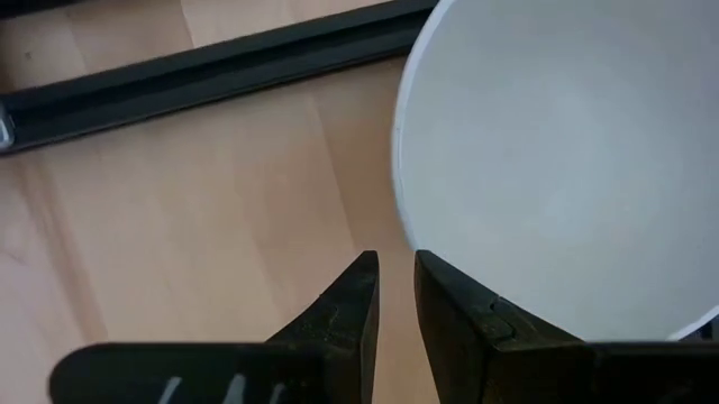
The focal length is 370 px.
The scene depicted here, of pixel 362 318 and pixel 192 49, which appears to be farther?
pixel 192 49

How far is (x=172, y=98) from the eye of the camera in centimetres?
15.2

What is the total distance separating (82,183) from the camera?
0.167 meters

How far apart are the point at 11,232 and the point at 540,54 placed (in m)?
0.255

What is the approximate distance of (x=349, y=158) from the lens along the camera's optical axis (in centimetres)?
18.1

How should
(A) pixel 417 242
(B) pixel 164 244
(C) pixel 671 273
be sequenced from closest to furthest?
(A) pixel 417 242 < (C) pixel 671 273 < (B) pixel 164 244

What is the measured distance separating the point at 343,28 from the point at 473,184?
93 millimetres

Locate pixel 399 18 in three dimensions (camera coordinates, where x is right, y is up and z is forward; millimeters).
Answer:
(17, 86, 166)

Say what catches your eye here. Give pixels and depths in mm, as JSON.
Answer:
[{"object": "white bowl", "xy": [562, 168], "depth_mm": 179}]

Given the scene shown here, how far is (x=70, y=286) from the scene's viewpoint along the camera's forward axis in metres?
0.173

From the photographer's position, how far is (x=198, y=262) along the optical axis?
17.9 cm

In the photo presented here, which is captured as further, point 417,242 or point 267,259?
point 267,259

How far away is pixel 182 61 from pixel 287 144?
5.6 centimetres

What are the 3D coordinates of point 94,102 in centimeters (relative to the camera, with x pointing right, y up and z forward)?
(-11.1, 4.3, 15.0)

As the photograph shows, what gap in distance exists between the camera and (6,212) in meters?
0.165

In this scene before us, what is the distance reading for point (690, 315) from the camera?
5.39 inches

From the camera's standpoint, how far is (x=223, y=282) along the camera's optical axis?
18.2 cm

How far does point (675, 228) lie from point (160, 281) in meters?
0.235
